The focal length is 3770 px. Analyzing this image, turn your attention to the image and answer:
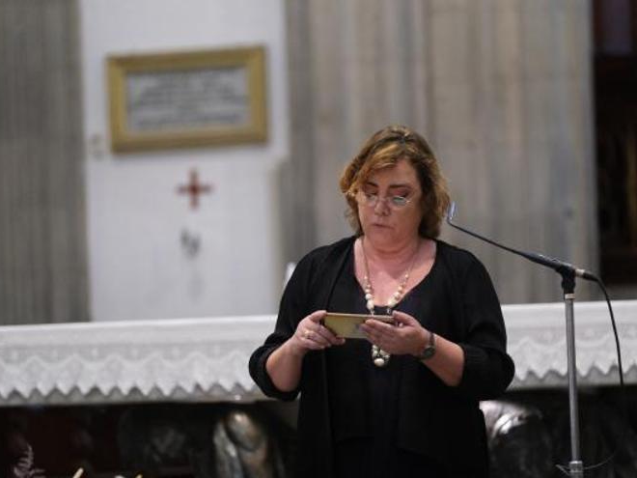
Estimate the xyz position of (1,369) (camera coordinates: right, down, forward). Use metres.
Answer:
(-1.16, 0.48, 13.82)

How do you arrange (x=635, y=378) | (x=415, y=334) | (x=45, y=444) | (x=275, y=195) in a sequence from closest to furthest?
(x=415, y=334) → (x=635, y=378) → (x=45, y=444) → (x=275, y=195)

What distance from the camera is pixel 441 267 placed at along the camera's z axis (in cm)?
901

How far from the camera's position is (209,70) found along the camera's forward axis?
21144 mm

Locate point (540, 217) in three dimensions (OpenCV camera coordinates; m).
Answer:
(1.17, -0.11, 19.84)

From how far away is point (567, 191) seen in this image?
65.5 ft

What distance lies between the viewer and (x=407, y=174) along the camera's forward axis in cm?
900

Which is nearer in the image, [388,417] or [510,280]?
[388,417]

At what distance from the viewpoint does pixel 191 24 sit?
2125cm

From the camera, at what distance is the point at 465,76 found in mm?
20137

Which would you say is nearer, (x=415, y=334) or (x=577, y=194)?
(x=415, y=334)

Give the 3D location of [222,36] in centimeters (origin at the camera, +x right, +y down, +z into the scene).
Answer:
(-54, -114, 2116)

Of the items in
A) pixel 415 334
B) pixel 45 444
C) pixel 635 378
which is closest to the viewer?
pixel 415 334

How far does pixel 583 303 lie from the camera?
13386mm

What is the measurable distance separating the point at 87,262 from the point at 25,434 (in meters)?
3.30

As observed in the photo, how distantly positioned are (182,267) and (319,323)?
12495mm

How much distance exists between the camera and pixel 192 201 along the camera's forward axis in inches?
823

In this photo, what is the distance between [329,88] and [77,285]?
186 cm

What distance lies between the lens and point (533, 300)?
1954 centimetres

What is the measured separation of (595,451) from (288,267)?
558 centimetres

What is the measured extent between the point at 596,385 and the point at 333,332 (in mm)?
5198

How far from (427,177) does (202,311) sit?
11.8 meters
